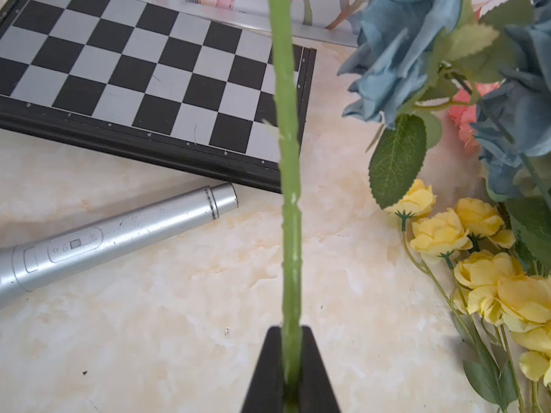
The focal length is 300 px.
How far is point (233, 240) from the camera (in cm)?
29.3
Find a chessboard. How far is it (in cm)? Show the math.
Position in the image: (101, 71)
Edges: (107, 151), (142, 1)
Span in pixels = sqrt((142 - 107)**2 + (151 - 1)**2) = 154 px
Physical span ~ 15.9 cm
Distance = focal length * physical span / span in pixels = 300 * 15.9 / 154 = 31.0 cm
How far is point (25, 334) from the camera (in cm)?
23.9
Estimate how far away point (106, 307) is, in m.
0.255
